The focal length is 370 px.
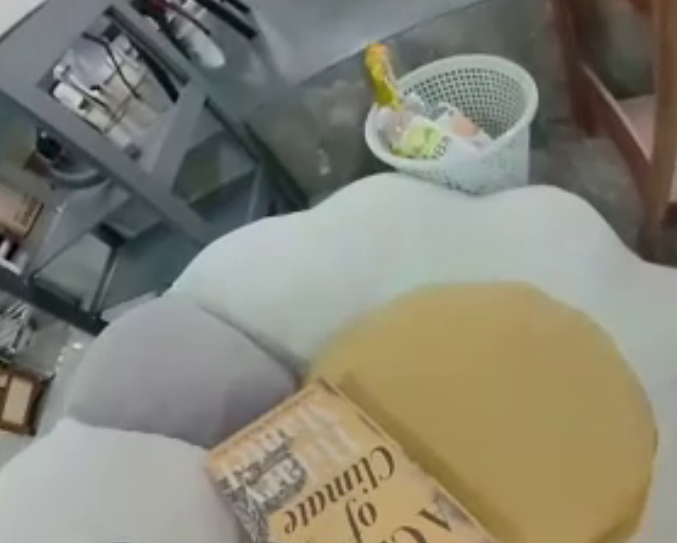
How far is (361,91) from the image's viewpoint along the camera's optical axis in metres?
0.85

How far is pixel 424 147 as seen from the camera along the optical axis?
25.15 inches

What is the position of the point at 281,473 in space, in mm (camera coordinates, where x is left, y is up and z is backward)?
(45, -194, -325)

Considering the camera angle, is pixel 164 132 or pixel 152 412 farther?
pixel 164 132

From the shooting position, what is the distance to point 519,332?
1.336ft

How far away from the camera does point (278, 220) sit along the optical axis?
1.991ft

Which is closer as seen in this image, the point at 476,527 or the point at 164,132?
the point at 476,527

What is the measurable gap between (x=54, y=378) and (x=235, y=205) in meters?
1.38

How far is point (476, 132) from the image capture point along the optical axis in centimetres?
67.9

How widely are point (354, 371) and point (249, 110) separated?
2.289 feet

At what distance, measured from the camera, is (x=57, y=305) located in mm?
916

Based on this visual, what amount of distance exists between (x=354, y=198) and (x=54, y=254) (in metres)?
0.77

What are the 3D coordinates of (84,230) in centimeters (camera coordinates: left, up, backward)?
(56.3, 12.5, -72.1)

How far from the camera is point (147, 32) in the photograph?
647 millimetres

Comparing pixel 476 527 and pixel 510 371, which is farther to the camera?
pixel 510 371

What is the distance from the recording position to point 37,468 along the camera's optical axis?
26.9cm

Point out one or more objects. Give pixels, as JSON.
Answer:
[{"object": "white mesh basket", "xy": [502, 135]}]

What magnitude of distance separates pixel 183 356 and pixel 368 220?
323mm
